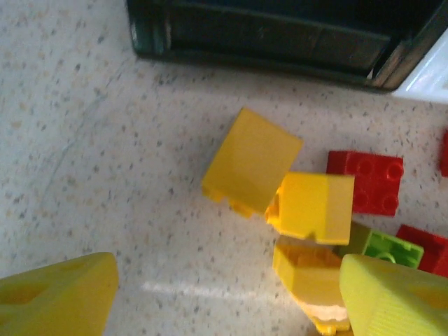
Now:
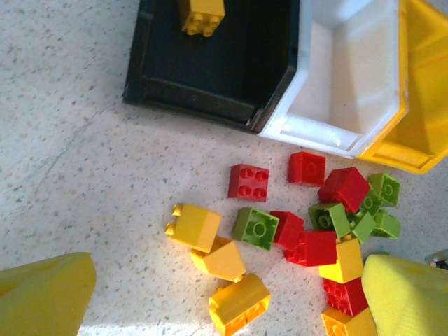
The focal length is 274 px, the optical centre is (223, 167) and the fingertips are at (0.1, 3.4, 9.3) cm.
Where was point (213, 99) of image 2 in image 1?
[300, 30]
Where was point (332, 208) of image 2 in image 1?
out of view
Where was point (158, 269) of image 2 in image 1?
[215, 311]
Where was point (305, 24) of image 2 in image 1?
out of view
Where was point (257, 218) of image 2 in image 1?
[380, 247]
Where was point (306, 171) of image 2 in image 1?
out of view
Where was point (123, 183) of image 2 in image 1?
[158, 187]
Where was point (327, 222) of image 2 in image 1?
out of view
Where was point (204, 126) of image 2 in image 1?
[286, 85]
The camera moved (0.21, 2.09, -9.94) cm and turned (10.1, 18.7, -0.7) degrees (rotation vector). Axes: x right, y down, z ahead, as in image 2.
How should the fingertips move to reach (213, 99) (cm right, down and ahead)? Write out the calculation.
In image 1: (300, 30)
Lens distortion: small
Corrected for the turn = (300, 30) rotated by (-10.1, -18.7, 0.7) degrees = (208, 90)
Disparity in y = 90 - 99 = -9 px, too small to triangulate
Depth ≈ 22.0 cm
Right of the camera = (x - centre x) * depth / focal length = (213 - 223) * 22.0 / 274 = -0.8 cm
Down from the camera = (y - centre y) * depth / focal length = (99 - 167) * 22.0 / 274 = -5.5 cm
Offset = (right, down, depth) - fingertips = (-0.8, -5.5, 22.0) - (0.1, 3.4, 9.3) = (-0.9, -8.9, 12.7) cm
Would the fingertips close on that exact spot? no
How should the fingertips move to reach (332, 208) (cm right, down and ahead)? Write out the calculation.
In image 1: out of view, so can't triangulate
Depth ≈ 27.1 cm
Right of the camera = (x - centre x) * depth / focal length = (332 - 223) * 27.1 / 274 = 10.8 cm
Down from the camera = (y - centre y) * depth / focal length = (208 - 167) * 27.1 / 274 = 4.1 cm
Offset = (right, down, depth) - fingertips = (10.8, 4.1, 27.1) - (0.1, 3.4, 9.3) = (10.7, 0.7, 17.8) cm
Would the fingertips close on that exact spot? no
